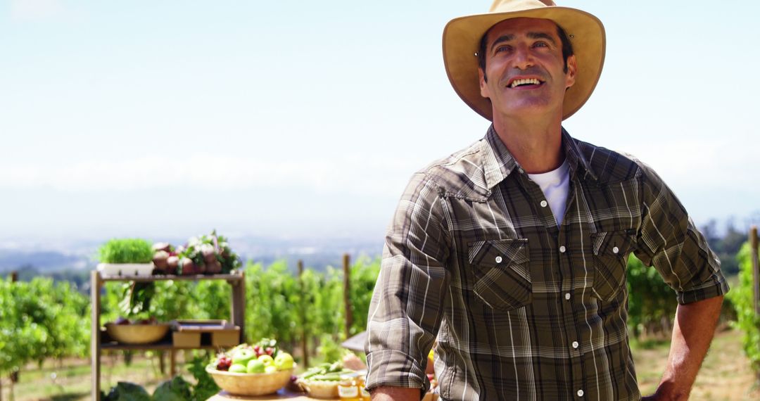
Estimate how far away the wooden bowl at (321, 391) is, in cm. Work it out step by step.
Edge pixels: (300, 384), (338, 385)
Real size: about 18.9 cm
Size in the image = sqrt((338 - 300)^2 + (385 - 384)^2) = 38 px
Focal length: about 750 px
Depth = focal length * real size / size in the image = 750 * 18.9 / 38 = 373.0 cm
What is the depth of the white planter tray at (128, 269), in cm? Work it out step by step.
Edge pixels: (96, 270), (153, 270)
Real size: about 36.6 cm
Size in the image = 153 - 96 = 57 px
Depth = focal length * real size / size in the image = 750 * 36.6 / 57 = 481.6 cm
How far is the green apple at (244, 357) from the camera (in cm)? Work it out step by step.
Edge pixels: (232, 357), (256, 357)
Real size: about 12.7 cm
Size in the image = 256 - 232 = 24 px
Depth = focal length * real size / size in the image = 750 * 12.7 / 24 = 396.9 cm
